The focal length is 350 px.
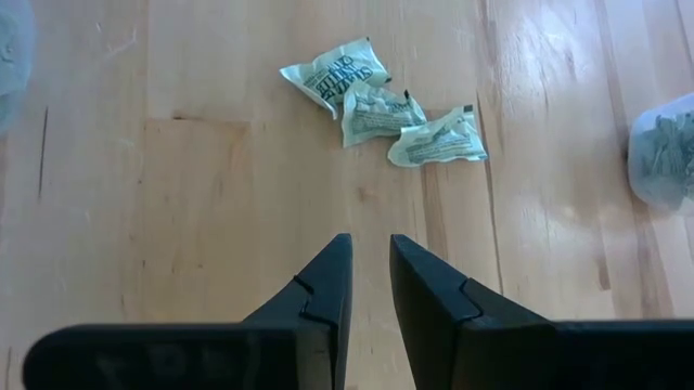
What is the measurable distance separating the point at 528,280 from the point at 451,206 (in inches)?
2.54

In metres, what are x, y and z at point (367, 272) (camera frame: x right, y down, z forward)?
(0.011, 0.037, 0.171)

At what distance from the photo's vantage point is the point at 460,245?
0.627ft

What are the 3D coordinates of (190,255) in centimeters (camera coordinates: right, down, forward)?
(-6.4, 2.5, 14.7)

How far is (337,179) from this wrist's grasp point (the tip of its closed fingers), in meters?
0.071

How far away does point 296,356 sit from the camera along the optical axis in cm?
3.7

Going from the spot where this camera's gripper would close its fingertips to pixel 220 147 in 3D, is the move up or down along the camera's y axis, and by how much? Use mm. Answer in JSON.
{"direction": "up", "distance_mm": 40}

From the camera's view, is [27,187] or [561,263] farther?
[561,263]

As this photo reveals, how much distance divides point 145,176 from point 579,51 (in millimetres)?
285

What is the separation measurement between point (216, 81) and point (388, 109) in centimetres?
8.3

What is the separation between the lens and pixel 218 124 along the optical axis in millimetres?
159

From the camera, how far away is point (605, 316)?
217mm

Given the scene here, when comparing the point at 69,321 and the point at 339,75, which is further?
the point at 339,75

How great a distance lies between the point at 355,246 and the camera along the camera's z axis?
17.1 centimetres

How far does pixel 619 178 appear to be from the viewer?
24.1 centimetres

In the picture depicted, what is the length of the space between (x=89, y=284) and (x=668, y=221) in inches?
13.75

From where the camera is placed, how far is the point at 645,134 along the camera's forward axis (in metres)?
0.245

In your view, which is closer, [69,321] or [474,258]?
[69,321]

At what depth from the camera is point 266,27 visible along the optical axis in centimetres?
17.4

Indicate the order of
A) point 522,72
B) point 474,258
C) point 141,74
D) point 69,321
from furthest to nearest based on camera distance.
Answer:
point 522,72
point 474,258
point 141,74
point 69,321

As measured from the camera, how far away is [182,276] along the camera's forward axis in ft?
0.476

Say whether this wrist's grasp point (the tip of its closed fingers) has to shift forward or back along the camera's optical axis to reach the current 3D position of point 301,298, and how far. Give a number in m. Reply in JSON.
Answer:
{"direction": "back", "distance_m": 0.042}

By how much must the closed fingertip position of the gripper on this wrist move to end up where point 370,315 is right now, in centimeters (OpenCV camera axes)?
(0.2, 3.9, 5.9)

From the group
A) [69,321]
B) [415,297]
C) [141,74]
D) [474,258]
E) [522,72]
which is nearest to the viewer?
[415,297]

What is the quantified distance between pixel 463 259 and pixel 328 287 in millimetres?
137

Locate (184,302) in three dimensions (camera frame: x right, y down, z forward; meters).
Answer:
(-0.065, 0.044, 0.144)

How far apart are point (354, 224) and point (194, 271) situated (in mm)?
74
